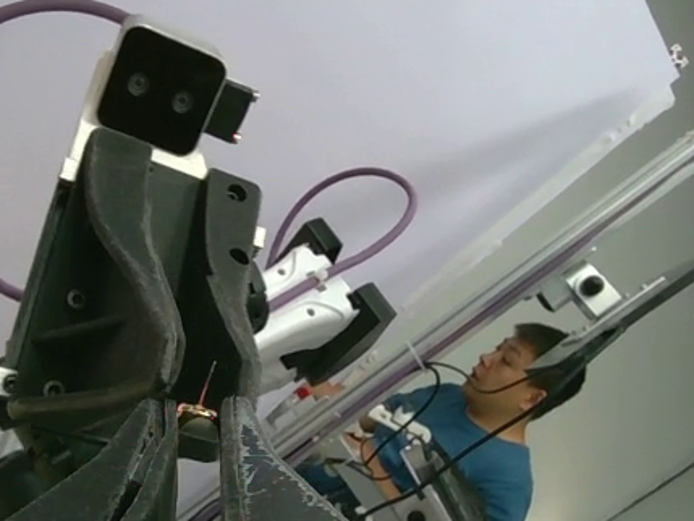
Please tell me the depth of the spot at 144,486 as seen from the camera.
3.5 in
How much farther than the spot at 351,468 is the spot at 600,402 from the camera?
85.0 in
Depth of the spot at 330,148 from the viewer?
32.0 in
The spot at 138,376 is how far from the camera?
6.0 in
Verify: the spot at 390,65 has smaller depth from the camera than the spot at 639,505.
yes
